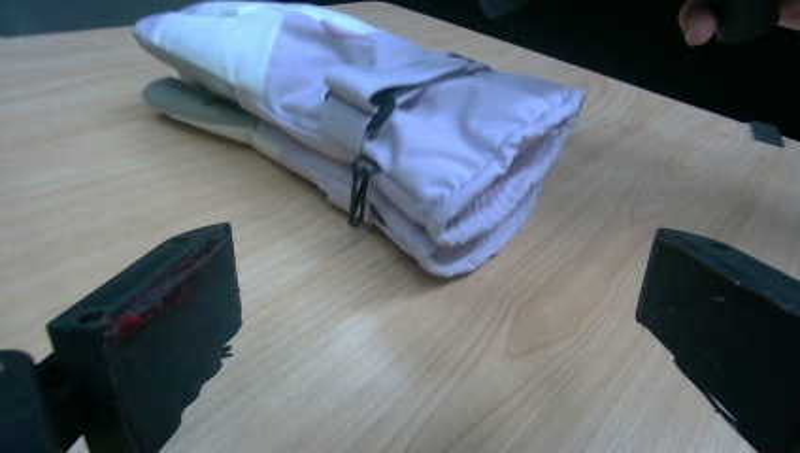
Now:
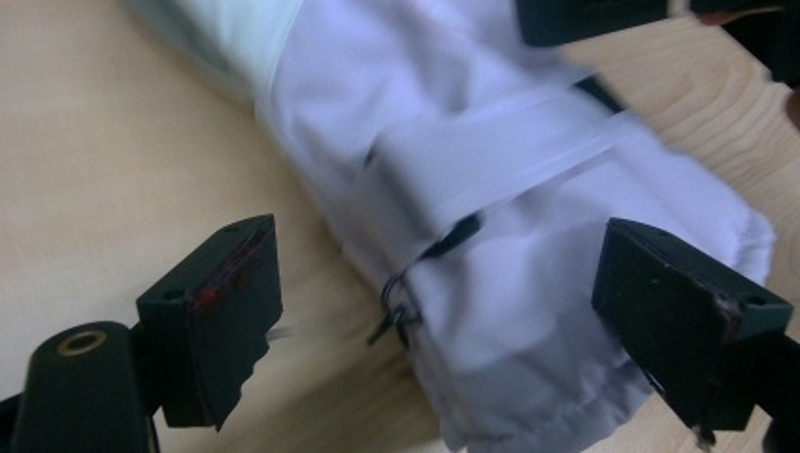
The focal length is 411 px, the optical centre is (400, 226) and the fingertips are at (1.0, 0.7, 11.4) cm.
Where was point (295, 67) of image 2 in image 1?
[276, 75]
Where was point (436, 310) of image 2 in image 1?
[383, 156]
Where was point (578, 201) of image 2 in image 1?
[453, 94]
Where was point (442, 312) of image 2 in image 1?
[387, 155]
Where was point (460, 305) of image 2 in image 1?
[396, 145]
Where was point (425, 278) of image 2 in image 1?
[373, 146]
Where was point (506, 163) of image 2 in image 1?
[405, 74]
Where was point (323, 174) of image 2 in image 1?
[305, 132]
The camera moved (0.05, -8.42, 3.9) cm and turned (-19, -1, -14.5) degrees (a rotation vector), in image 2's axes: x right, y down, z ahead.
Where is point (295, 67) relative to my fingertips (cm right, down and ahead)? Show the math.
In image 1: (276, 75)
Lens distortion: small
With the camera's turn undone = (276, 75) rotated by (19, 1, 14.5) degrees = (327, -141)
Disparity in y = -141 - 67 = -208 px
Pixels from centre = -141 - 226 = -367 px
Depth = (focal length × move down - pixels from centre × move ahead) / disparity = (411 × (-8.42) - (-367) × 3.9) / (-208) = (-3460.62 - (-1431.3)) / (-208) = -2029.32 / (-208) = 9.8 cm
Right of the camera = (x - centre x) × depth / focal length = (295 - 400) × 9.8 / 411 = -2.5 cm
Down from the camera = (y - centre y) × depth / focal length = (67 - 226) × 9.8 / 411 = -3.8 cm
Offset = (right, down, depth) - fingertips = (-2.5, -3.8, 9.8) - (1.0, 0.7, 11.4) = (-3.5, -4.5, -1.6) cm
Is that point where the fingertips would close? no
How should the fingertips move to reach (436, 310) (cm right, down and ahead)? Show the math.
In image 1: (383, 156)
Lens distortion: small
With the camera's turn undone = (383, 156) rotated by (19, 1, 14.5) degrees = (428, 1)
Disparity in y = 1 - 310 = -309 px
Pixels from centre = 1 - 226 = -225 px
Depth = (focal length × move down - pixels from centre × move ahead) / disparity = (411 × (-8.42) - (-225) × 3.9) / (-309) = (-3460.62 - (-877.5)) / (-309) = -2583.12 / (-309) = 8.4 cm
Right of the camera = (x - centre x) × depth / focal length = (436 - 400) × 8.4 / 411 = 0.7 cm
Down from the camera = (y - centre y) × depth / focal length = (310 - 226) × 8.4 / 411 = 1.7 cm
Offset = (right, down, depth) - fingertips = (0.7, 1.7, 8.4) - (1.0, 0.7, 11.4) = (-0.3, 1.0, -3.0) cm
Is that point where the fingertips would close? maybe
